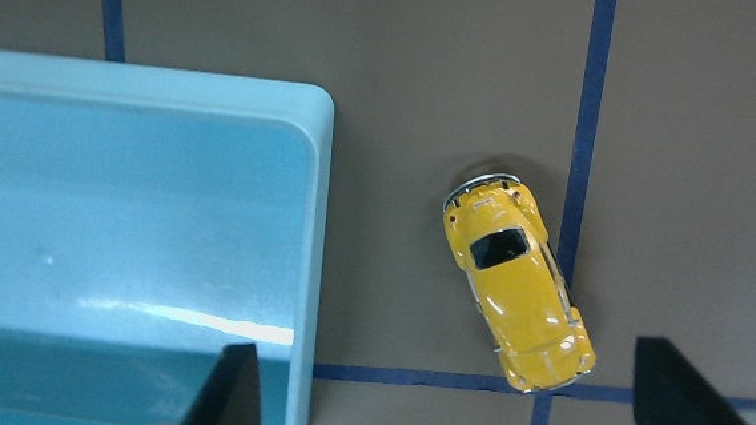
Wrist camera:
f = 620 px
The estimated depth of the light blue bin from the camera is 32.8 centimeters.
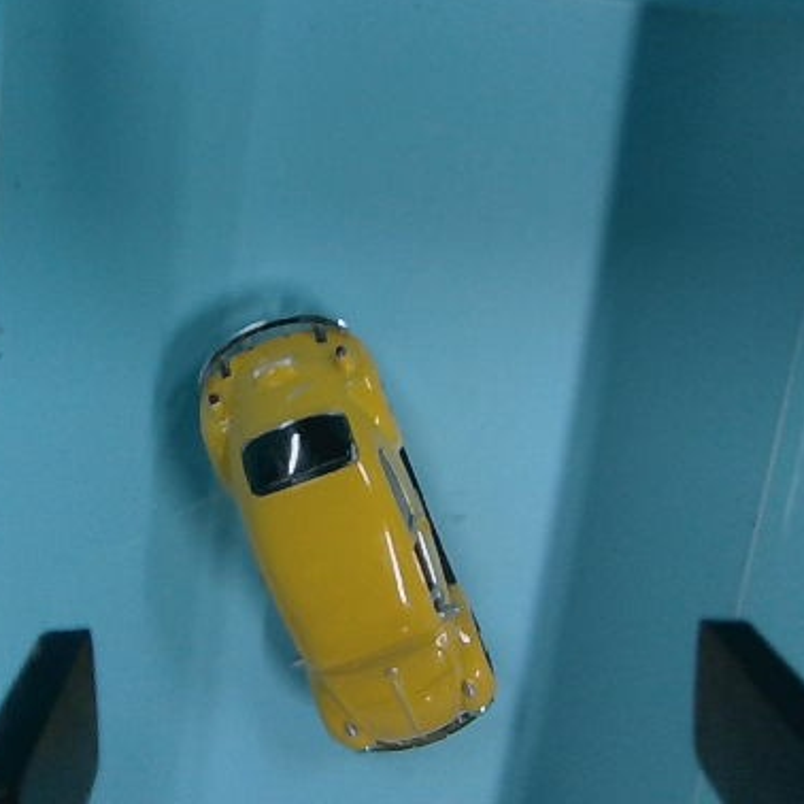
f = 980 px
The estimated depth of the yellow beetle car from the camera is 23.8 centimeters.
